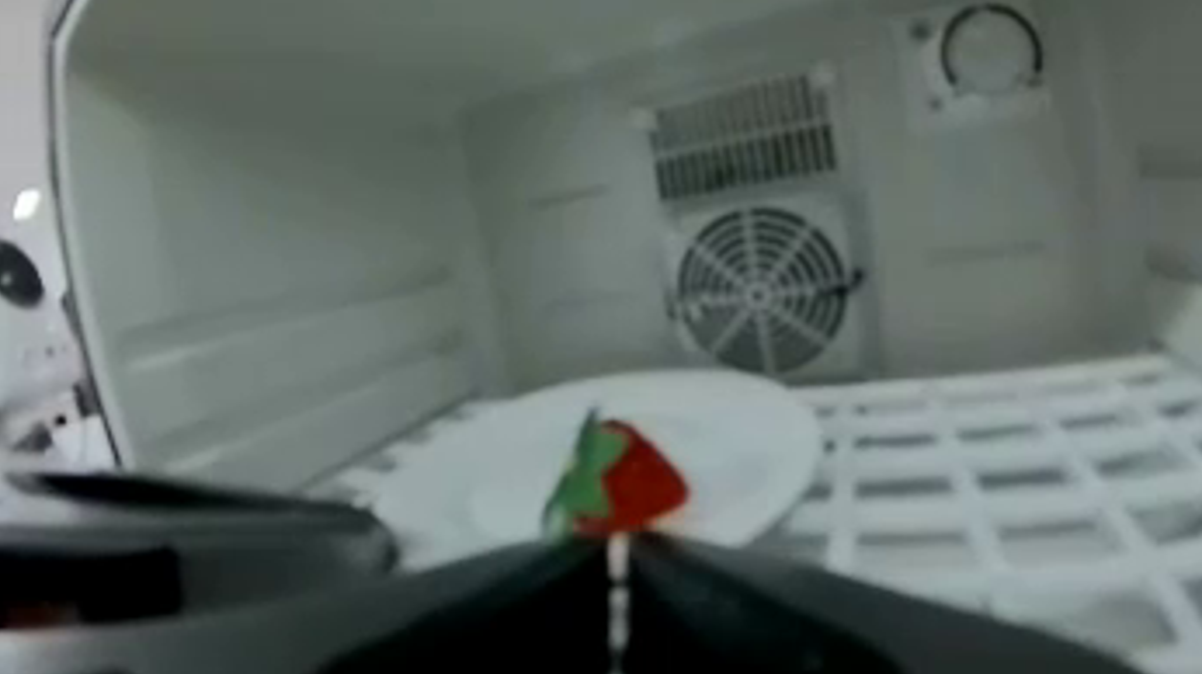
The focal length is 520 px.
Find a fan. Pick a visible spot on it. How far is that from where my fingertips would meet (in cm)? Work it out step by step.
Where the fingertips would meet: pixel (576, 531), depth ≈ 10.7 cm
Fan: pixel (766, 279), depth ≈ 23.2 cm
Ahead = object depth − fingertip depth = 23.2 − 10.7 = 12.5 cm
Right of the fingertips ≈ 7.8 cm
Down from the fingertips ≈ -5.6 cm
Distance = √(ahead² + right² + down²) = √(12.5² + 7.8² + (-5.6)²) = 15.8 cm
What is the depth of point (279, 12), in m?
0.14
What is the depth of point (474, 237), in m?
0.30
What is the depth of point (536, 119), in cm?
27.6
